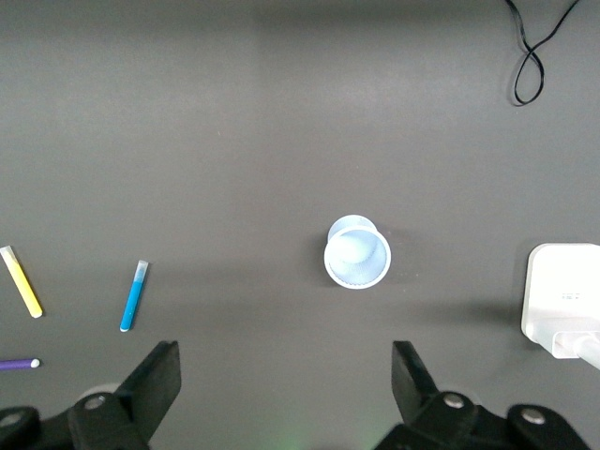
> Tell me the distance from the camera to the spot at pixel <112, 207>. Answer in mm. Format: JSON
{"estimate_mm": 594}
> how far away is the spot at pixel <193, 127> from the spot at pixel <221, 128>
Answer in mm. Format: JSON
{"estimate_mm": 44}
> Does the spot at pixel <207, 411> appear closer to the camera than the spot at pixel <193, 127> in this picture? Format: JSON
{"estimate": false}
